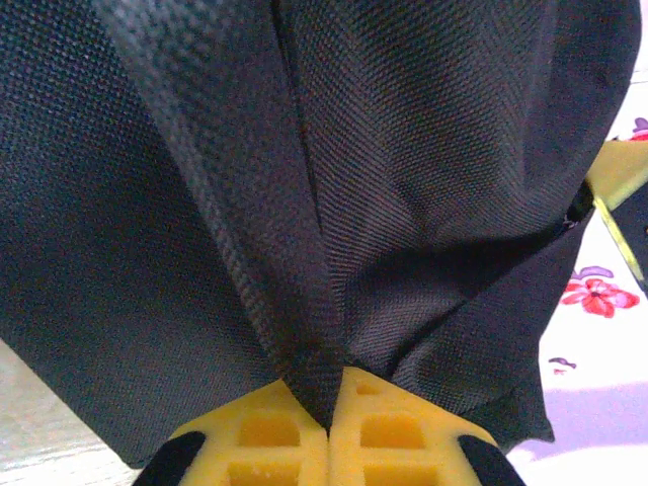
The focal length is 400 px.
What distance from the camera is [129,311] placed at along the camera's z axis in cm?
11.1

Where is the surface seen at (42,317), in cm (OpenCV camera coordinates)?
(-7.7, 2.0, 10.8)

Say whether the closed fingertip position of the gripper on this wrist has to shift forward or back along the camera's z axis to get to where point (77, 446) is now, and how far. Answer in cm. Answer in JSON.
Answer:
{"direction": "forward", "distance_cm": 4.9}

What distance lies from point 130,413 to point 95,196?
7.0cm

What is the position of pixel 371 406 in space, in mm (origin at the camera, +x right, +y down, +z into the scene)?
(9, 30, 73)

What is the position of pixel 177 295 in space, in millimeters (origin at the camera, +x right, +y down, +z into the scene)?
(-40, 14, 109)

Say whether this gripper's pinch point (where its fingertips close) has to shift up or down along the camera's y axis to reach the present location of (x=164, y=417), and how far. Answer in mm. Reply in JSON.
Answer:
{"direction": "down", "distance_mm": 25}

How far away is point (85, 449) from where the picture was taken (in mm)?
146

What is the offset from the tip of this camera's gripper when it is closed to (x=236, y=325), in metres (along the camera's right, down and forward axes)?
(-0.026, -0.007, 0.016)

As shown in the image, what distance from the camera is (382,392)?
0.257 feet

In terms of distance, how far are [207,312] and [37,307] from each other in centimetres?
4.5

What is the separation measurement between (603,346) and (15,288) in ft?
2.571

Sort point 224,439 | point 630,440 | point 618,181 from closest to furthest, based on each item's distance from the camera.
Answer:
1. point 224,439
2. point 618,181
3. point 630,440

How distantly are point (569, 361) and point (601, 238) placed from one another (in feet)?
0.715

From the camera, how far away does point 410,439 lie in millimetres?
70

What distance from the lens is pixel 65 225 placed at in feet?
0.325

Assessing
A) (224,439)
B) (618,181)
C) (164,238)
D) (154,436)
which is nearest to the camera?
(224,439)

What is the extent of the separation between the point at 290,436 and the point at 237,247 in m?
0.035

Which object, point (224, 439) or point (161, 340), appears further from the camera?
point (161, 340)

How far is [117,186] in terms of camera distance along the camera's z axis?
0.096 m

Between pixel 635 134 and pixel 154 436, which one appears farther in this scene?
pixel 635 134

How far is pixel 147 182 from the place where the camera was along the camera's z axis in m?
0.096

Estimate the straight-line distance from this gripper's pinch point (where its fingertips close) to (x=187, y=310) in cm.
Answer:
4.3

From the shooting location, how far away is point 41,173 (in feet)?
0.302

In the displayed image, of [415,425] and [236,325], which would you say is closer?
[415,425]

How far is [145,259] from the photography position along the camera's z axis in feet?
0.345
